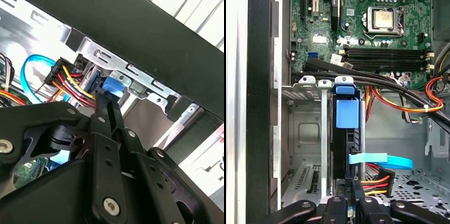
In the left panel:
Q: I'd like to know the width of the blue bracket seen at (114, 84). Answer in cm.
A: 1.0
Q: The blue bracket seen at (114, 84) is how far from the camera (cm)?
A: 15.7
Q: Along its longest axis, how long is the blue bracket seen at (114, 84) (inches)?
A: 0.6
